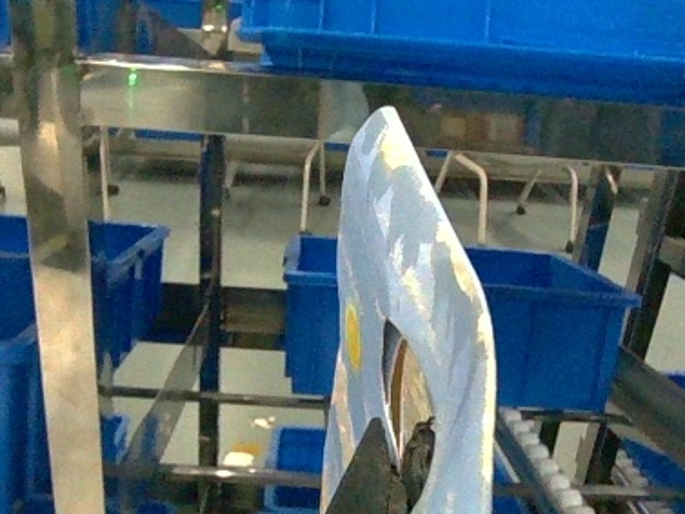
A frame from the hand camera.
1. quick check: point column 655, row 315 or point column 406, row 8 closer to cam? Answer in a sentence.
Comparing point column 655, row 315 and point column 406, row 8, the smaller distance from the camera belongs to point column 406, row 8.
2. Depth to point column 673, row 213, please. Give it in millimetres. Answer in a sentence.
The z-distance from the camera to point column 673, row 213 is 1142 millimetres.
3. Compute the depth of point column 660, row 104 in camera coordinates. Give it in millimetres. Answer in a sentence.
Along the camera's viewing axis, point column 660, row 104 is 471 millimetres out.
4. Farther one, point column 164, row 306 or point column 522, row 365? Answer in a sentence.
Comparing point column 164, row 306 with point column 522, row 365, the object at greater depth is point column 164, row 306.
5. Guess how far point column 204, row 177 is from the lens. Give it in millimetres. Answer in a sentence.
The photo places point column 204, row 177 at a depth of 1143 millimetres.
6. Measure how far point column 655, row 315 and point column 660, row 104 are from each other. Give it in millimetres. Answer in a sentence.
distance from point column 655, row 315 to point column 660, row 104 is roughly 836 millimetres
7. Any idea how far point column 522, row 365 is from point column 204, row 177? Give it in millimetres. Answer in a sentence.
Taking depth into account, point column 522, row 365 and point column 204, row 177 are 556 millimetres apart.
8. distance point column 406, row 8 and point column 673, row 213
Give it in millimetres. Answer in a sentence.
Measured in 3D, the distance from point column 406, row 8 to point column 673, row 213 is 879 millimetres.
